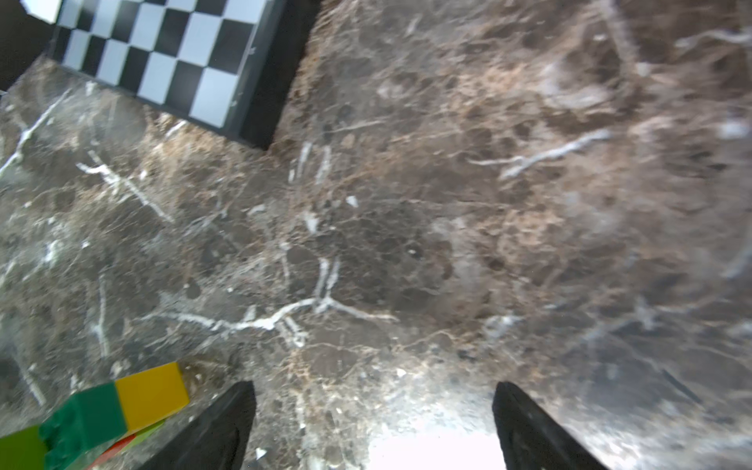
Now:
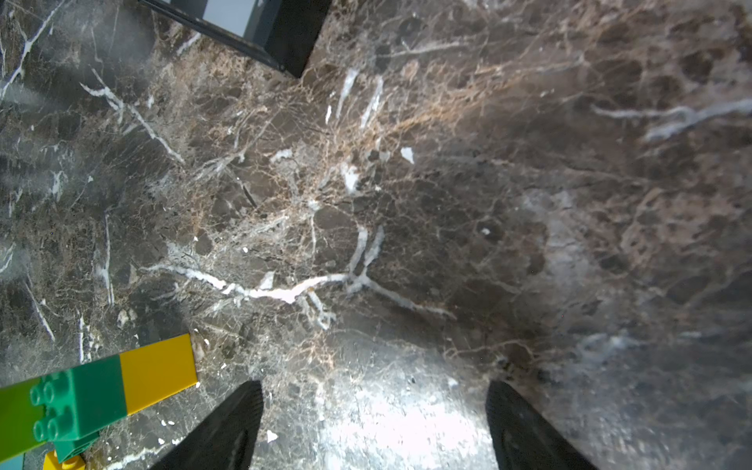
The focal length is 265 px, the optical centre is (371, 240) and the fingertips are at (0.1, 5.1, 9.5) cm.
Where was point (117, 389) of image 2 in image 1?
[117, 413]
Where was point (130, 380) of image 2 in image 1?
[128, 404]
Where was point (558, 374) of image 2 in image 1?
[472, 351]
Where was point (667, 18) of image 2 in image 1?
[502, 102]
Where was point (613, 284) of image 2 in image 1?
[498, 278]
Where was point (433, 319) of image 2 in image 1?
[382, 323]
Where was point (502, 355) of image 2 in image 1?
[433, 343]
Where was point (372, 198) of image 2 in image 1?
[329, 236]
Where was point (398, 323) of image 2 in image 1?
[357, 332]
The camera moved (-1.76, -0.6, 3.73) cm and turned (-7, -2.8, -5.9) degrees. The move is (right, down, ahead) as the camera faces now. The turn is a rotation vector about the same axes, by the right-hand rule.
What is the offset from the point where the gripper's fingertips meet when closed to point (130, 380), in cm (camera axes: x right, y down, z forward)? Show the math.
In image 1: (128, 404)
Lens distortion: small, but non-square pixels can throw off triangulation
Estimated depth ≈ 14.8 cm
Right of the camera ≈ -13.5 cm
Down from the camera ≈ 7.3 cm
From the fingertips = (right, down, depth) - fingertips = (-13.5, 7.3, 14.8) - (0.1, 5.1, 9.5) = (-13.6, 2.2, 5.3) cm
Between the fingers? no
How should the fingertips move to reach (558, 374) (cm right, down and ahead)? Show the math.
In image 1: (472, 351)
Lens distortion: small
Without the rotation = (472, 351) rotated by (7, 2.8, 5.9) degrees = (472, 326)
Shift in x = 472 - 558 = -86 px
Pixels from centre = 472 - 371 = 101 px
Depth = (focal length · move right - pixels from centre · move ahead) / shift = (265 · (-1.76) - 101 · 3.73) / (-86) = (-466.4 - 376.73) / (-86) = -843.13 / (-86) = 9.8 cm
Right of the camera ≈ 6.9 cm
Down from the camera ≈ 4.6 cm
From the fingertips = (right, down, depth) - fingertips = (6.9, 4.6, 9.8) - (0.1, 5.1, 9.5) = (6.8, -0.5, 0.3) cm
Between the fingers? no
